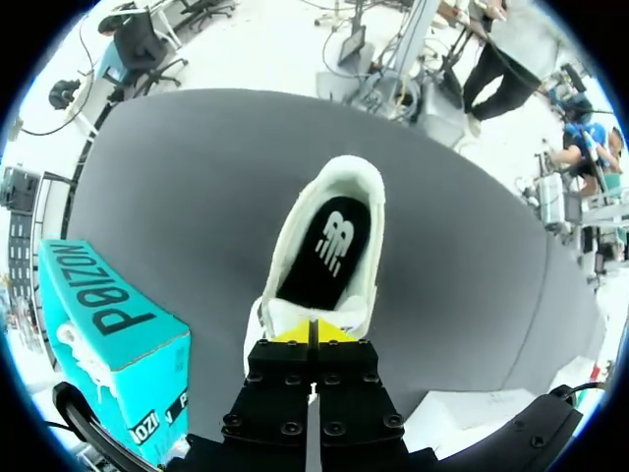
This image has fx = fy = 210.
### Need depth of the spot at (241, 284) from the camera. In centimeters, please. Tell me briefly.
The range from the camera to the spot at (241, 284) is 24 cm.

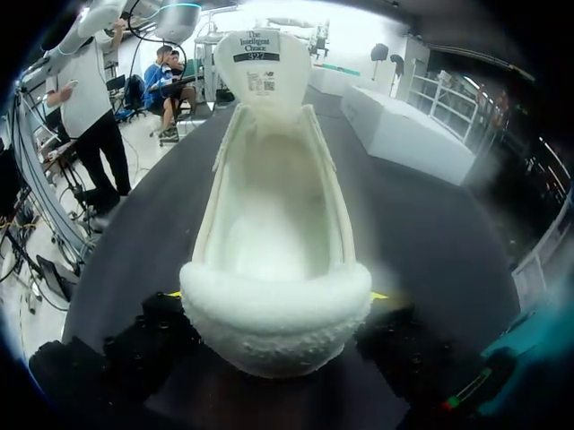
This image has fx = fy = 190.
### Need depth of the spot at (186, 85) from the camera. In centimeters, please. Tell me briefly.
The range from the camera to the spot at (186, 85) is 176 cm.

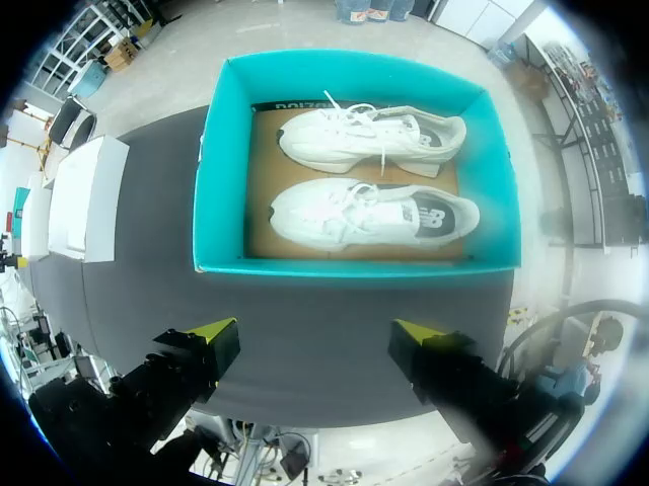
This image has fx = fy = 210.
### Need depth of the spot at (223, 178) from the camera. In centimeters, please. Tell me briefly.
The range from the camera to the spot at (223, 178) is 24 cm.

